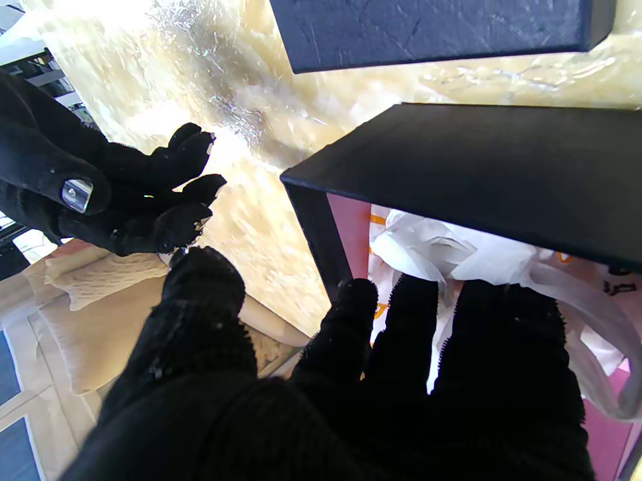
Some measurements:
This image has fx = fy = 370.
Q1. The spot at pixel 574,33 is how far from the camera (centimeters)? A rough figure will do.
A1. The depth is 9 cm.

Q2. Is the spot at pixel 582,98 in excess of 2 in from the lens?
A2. yes

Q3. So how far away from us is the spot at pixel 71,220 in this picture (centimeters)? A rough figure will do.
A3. The spot at pixel 71,220 sits about 23 cm away.

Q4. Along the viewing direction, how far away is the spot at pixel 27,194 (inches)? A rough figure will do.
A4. Estimated at 9 in.

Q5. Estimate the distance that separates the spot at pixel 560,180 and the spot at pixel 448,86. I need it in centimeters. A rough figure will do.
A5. Roughly 8 cm.

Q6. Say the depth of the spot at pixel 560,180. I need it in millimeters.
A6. It's 90 mm away.

